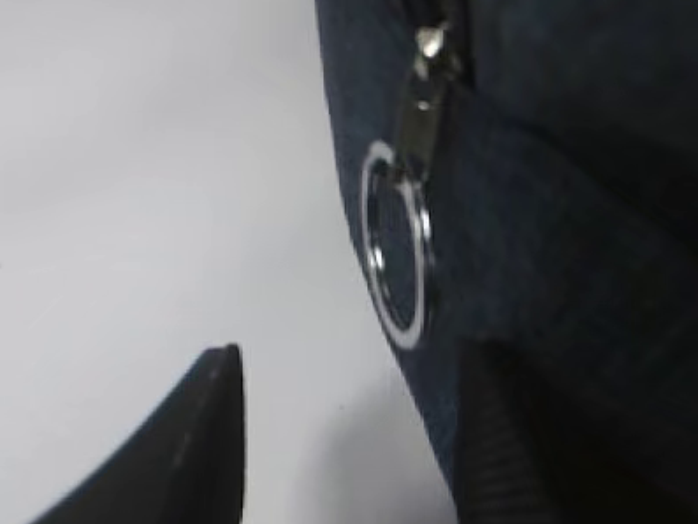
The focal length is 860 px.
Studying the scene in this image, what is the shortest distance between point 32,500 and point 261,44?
0.410 ft

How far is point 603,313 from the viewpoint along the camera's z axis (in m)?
0.095

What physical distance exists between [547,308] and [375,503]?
7.7cm

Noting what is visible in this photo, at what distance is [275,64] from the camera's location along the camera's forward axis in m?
0.223

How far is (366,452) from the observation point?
169 millimetres

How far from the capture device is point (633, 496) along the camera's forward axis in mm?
82

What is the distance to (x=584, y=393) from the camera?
4.09 inches

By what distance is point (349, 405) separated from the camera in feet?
0.567

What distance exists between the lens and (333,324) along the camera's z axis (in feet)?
0.596

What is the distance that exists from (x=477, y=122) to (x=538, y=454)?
0.037 m

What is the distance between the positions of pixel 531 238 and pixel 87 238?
127 millimetres

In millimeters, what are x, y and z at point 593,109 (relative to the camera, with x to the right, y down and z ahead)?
(22, -14, 77)

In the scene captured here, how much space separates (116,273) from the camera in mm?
191

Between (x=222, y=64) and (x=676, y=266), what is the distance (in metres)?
0.163

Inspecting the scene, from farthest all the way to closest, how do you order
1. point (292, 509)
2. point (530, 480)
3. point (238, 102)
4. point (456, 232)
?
1. point (238, 102)
2. point (292, 509)
3. point (456, 232)
4. point (530, 480)

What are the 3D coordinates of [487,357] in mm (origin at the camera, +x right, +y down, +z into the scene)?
(18, 12, 111)

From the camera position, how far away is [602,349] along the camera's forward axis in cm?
9.8

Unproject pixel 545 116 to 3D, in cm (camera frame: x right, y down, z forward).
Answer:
(1.9, -1.4, 8.4)

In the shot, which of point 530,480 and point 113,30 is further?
point 113,30

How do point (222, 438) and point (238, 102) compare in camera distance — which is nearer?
point (222, 438)

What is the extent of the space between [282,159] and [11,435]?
84 mm

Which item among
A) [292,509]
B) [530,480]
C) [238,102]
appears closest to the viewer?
[530,480]

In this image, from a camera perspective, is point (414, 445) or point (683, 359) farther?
point (414, 445)
